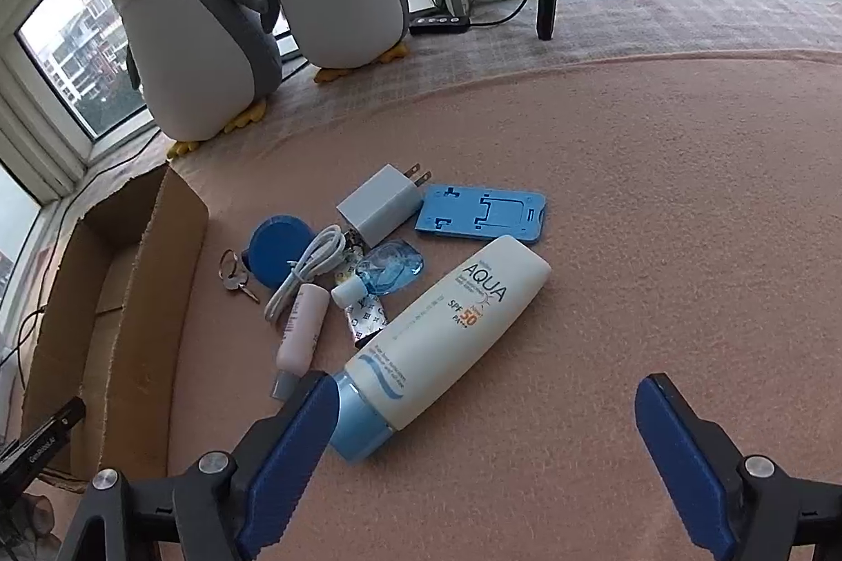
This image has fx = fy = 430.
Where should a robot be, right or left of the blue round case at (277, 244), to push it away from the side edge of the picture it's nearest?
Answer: Left.
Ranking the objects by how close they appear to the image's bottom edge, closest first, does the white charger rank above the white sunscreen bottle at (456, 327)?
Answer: No.
